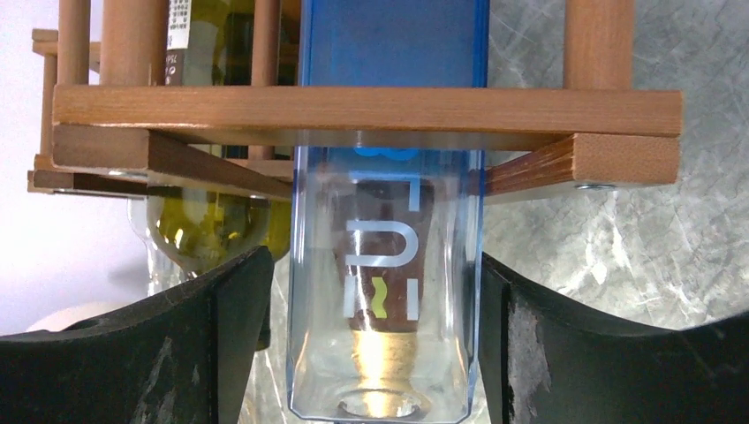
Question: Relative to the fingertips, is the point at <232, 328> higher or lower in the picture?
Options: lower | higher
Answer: lower

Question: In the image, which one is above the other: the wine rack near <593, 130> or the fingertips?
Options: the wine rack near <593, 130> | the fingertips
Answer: the wine rack near <593, 130>

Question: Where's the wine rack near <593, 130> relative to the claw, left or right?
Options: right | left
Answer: right

